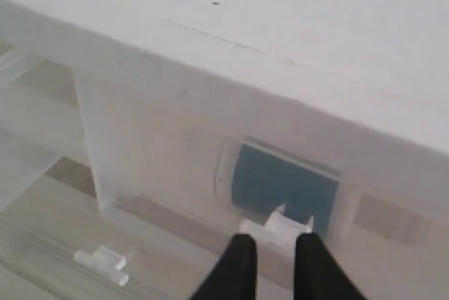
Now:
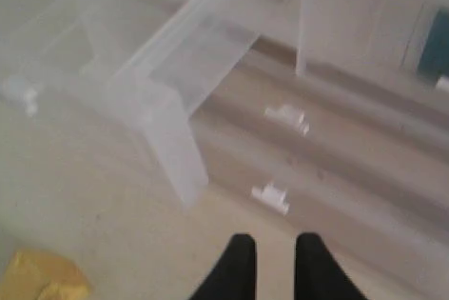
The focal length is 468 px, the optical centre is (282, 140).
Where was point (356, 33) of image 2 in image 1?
[153, 161]
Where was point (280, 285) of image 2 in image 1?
out of view
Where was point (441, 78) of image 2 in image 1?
[250, 220]
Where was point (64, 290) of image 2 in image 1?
out of view
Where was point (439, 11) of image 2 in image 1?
[231, 140]
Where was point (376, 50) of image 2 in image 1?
[179, 182]
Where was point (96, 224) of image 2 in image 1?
out of view
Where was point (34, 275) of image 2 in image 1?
out of view
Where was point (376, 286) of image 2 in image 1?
out of view
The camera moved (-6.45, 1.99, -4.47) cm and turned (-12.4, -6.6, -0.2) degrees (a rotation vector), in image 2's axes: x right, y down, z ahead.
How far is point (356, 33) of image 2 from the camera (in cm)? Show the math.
In image 1: (153, 161)
Lens distortion: small
Without the rotation = (153, 161) rotated by (12.4, 6.6, 0.2) degrees = (208, 59)
Disparity in x = 208 - 356 = -148 px
Pixels from centre = 208 - 282 = -74 px
Depth = (focal length * move right - pixels from centre * move ahead) / disparity = (468 * (-6.45) - (-74) * (-4.47)) / (-148) = (-3018.6 - 330.78) / (-148) = -3349.38 / (-148) = 22.6 cm
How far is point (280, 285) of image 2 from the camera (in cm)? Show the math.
In image 1: out of view, so can't triangulate
Depth: about 32.0 cm
